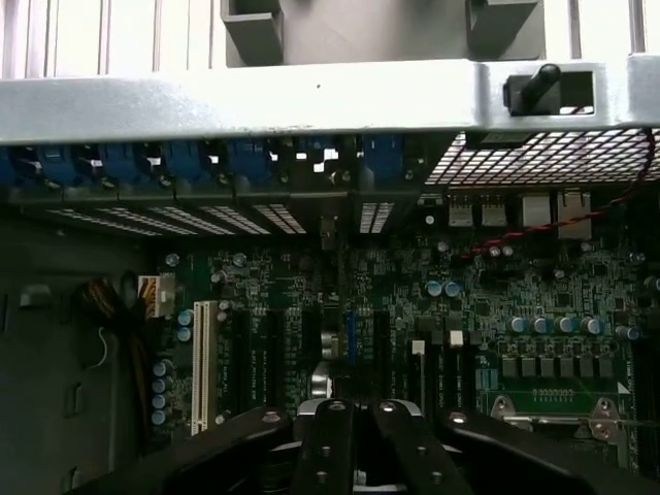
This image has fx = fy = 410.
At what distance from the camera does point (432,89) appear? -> Somewhere near 3.6 in.
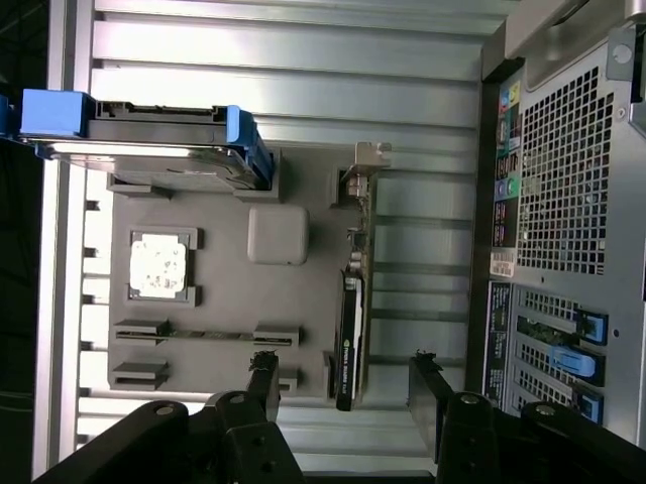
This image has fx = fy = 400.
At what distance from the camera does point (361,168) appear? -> Somewhere near 8.9 in.
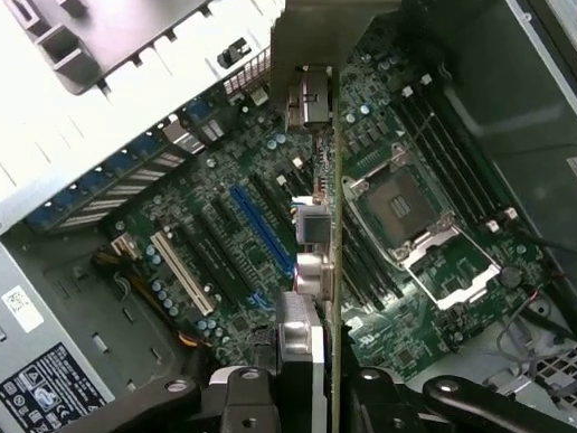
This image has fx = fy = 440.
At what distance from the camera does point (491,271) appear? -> Somewhere near 14.6 in.
